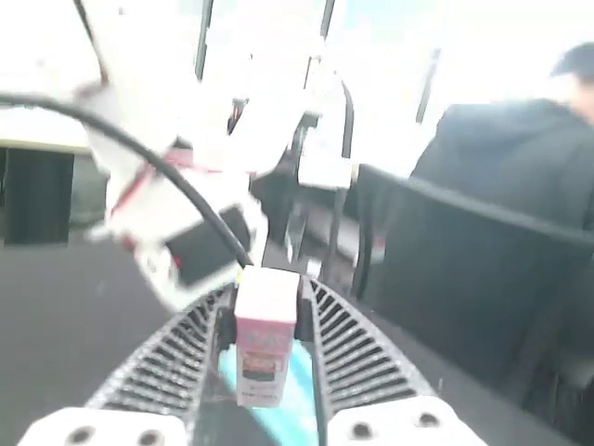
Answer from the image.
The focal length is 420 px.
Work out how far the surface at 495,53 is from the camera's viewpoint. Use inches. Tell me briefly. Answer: The surface at 495,53 sits about 99.8 inches away.
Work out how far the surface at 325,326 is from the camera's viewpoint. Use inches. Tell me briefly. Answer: The surface at 325,326 sits about 4.1 inches away.
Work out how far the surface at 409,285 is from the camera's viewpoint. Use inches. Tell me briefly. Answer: The surface at 409,285 sits about 31.3 inches away.
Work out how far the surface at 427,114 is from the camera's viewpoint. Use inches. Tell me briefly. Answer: The surface at 427,114 sits about 114.7 inches away.
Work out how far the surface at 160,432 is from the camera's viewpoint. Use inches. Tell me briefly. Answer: The surface at 160,432 sits about 2.8 inches away.
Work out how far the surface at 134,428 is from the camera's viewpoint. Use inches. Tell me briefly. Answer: The surface at 134,428 sits about 2.8 inches away.
